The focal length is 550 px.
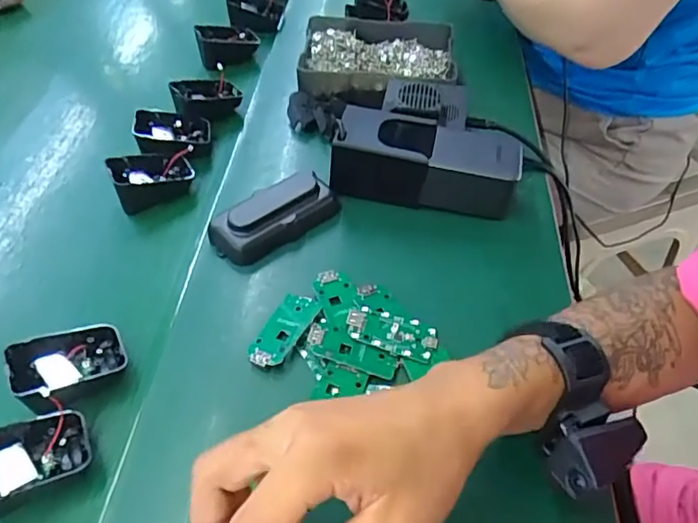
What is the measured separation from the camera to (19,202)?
19.88 inches

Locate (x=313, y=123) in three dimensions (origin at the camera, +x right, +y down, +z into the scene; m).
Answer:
(-0.035, -0.135, 0.537)

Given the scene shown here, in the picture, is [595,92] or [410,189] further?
[595,92]

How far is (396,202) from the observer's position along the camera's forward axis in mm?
477

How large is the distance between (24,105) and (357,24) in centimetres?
39.1

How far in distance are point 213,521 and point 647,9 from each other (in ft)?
1.889

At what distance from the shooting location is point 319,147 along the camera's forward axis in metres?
0.532

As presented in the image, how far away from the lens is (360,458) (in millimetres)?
226

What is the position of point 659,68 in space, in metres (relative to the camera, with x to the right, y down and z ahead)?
(0.369, -0.230, 0.652)

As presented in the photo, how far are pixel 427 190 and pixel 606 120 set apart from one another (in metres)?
0.359

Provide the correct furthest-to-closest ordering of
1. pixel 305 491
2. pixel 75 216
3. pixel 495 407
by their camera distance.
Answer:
pixel 75 216 > pixel 495 407 > pixel 305 491

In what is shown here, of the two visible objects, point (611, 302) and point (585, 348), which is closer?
point (585, 348)

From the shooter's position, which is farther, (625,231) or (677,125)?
(625,231)

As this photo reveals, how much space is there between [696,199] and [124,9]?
35.15 inches

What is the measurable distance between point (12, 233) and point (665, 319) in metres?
0.513

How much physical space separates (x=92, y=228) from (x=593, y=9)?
0.527 m

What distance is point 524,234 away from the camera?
0.473m

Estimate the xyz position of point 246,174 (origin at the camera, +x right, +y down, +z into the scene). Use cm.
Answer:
(-9.3, -7.9, 49.8)

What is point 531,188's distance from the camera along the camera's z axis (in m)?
0.508

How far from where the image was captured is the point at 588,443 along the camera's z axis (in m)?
0.282

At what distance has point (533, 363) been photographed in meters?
0.289

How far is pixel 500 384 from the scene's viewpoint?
27.5cm

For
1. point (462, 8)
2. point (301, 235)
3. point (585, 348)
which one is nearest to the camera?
point (585, 348)
